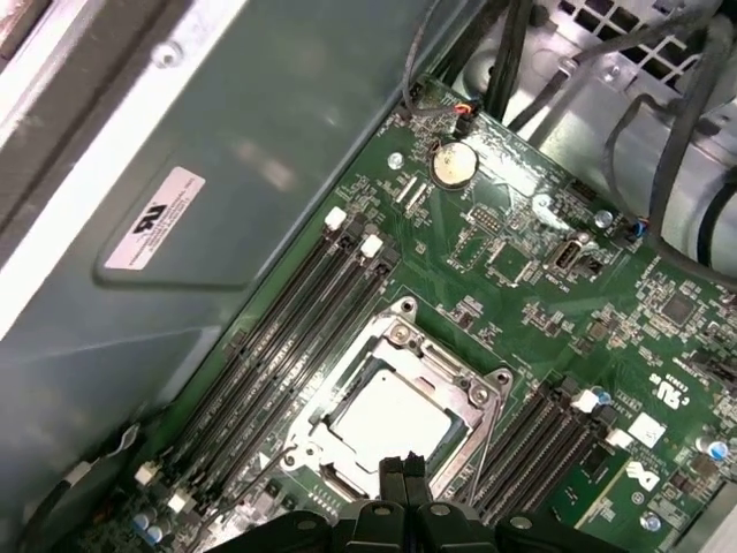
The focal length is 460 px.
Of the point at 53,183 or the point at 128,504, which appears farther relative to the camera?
the point at 128,504

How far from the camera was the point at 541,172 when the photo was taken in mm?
213

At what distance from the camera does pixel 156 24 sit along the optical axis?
0.073 metres

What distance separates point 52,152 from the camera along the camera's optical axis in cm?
7.3

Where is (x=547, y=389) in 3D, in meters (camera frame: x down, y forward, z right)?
(0.048, 0.205, 0.082)

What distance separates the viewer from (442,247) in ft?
0.710

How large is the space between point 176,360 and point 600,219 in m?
0.205

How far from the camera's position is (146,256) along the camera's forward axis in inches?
4.73

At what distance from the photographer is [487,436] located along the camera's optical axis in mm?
211

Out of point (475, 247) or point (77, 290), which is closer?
point (77, 290)

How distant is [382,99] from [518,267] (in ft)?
0.327

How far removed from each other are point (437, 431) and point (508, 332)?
56 mm

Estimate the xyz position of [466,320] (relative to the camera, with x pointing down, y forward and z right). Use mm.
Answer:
(18, 214, 47)

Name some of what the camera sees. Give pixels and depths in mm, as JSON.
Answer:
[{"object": "cpu cover", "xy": [470, 407], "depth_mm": 207}, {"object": "grey case wall", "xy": [207, 230], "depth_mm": 142}]

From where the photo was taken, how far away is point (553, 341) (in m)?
0.212

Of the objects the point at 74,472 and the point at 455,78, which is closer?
the point at 74,472

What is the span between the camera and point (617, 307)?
210mm
